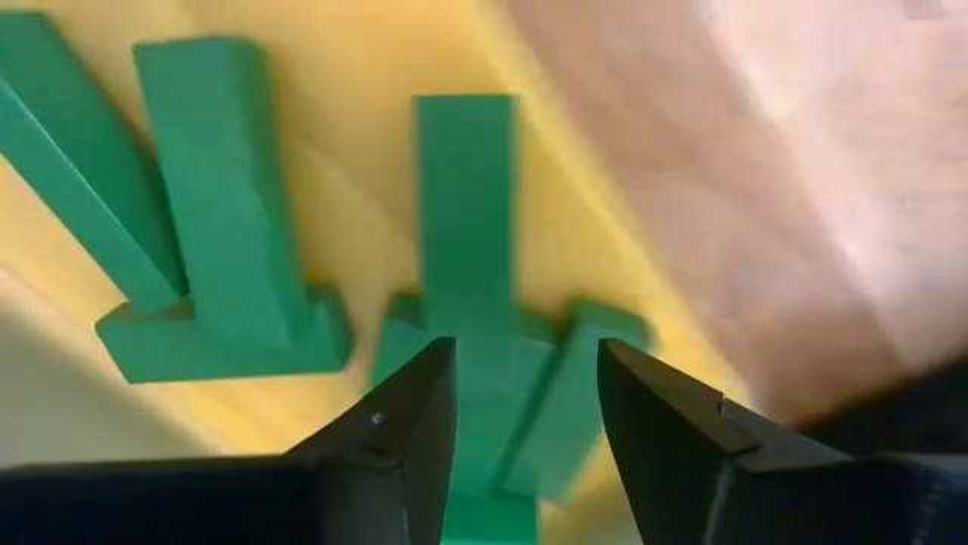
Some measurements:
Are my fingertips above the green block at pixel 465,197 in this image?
No.
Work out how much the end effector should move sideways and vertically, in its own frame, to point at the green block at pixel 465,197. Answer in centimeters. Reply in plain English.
The sideways and vertical offset from the gripper's axis to the green block at pixel 465,197 is 1.8 centimeters left and 3.1 centimeters up.
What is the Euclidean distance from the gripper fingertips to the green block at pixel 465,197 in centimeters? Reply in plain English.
The distance from the fingertips to the green block at pixel 465,197 is 4.2 centimeters.
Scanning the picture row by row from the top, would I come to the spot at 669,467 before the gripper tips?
No.
